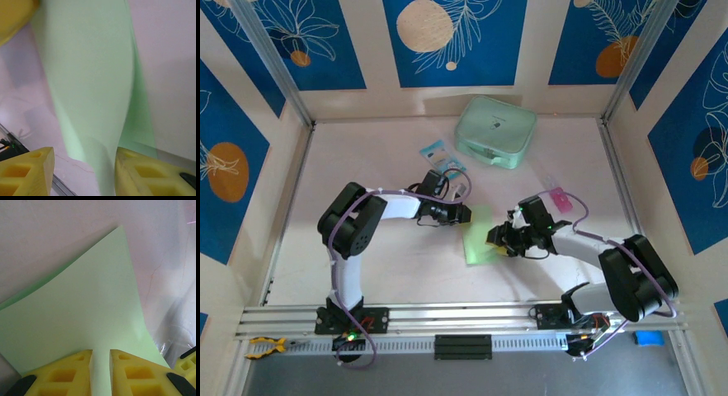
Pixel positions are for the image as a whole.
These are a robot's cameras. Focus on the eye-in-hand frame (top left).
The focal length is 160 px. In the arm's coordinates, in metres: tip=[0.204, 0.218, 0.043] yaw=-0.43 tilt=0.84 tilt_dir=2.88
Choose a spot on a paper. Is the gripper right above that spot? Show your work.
Paper: pixel (90, 71)
Going straight down, the gripper lands at: (118, 127)
Offset right in the image: about -0.029 m
Offset up in the image: about 0.033 m
Image right, in the arm's axes = (cos(yaw), sin(yaw)) = (cos(-0.43), sin(-0.43)) = (0.909, -0.417)
Image up, in the arm's axes = (-sin(yaw), cos(yaw)) = (0.417, 0.909)
Move = offset right * image right + offset up * image up = -0.029 * (0.909, -0.417) + 0.033 * (0.417, 0.909) = (-0.013, 0.042) m
Target = tip + move = (0.204, 0.218) + (-0.013, 0.042) = (0.191, 0.260) m
Distance to move = sqrt((-0.013)^2 + 0.042^2) = 0.044 m
Lined up (within 0.02 m)? 0.044 >= 0.02, so no
